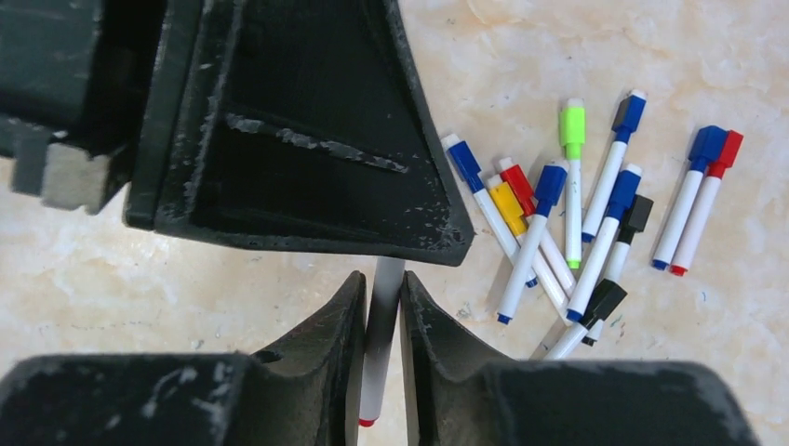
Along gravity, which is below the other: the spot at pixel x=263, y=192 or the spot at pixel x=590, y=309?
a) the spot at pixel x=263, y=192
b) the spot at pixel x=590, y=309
b
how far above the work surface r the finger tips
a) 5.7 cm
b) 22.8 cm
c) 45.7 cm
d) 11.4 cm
d
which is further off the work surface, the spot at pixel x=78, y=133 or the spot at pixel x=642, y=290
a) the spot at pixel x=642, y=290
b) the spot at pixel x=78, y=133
b
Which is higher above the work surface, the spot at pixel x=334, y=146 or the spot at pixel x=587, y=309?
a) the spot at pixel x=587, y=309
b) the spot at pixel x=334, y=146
b
